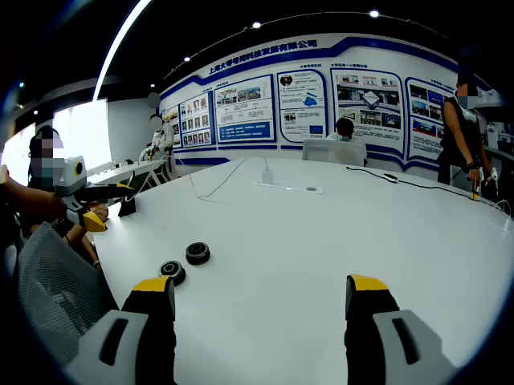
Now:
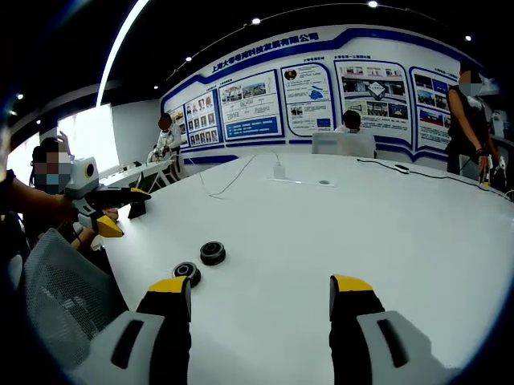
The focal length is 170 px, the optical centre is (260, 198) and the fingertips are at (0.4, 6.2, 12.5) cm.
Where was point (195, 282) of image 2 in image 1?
[179, 280]
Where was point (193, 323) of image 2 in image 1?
[177, 322]
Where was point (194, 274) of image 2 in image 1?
[179, 273]
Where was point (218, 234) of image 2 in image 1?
[205, 235]
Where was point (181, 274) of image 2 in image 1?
[167, 272]
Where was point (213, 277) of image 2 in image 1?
[198, 276]
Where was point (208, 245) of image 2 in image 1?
[193, 246]
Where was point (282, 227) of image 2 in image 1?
[267, 231]
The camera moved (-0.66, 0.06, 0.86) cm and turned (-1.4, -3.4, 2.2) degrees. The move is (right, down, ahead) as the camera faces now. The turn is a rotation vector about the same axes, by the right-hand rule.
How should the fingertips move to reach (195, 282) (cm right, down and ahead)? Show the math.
In image 1: (179, 280)
Lens distortion: too large to triangulate
Estimated depth ≈ 20.9 cm
Right of the camera ≈ -9.3 cm
Down from the camera ≈ 11.9 cm
Offset = (right, down, depth) − fingertips = (-9.3, 11.9, 20.9) − (0.4, 6.2, 12.5) = (-9.7, 5.7, 8.4) cm
Between the fingers? no
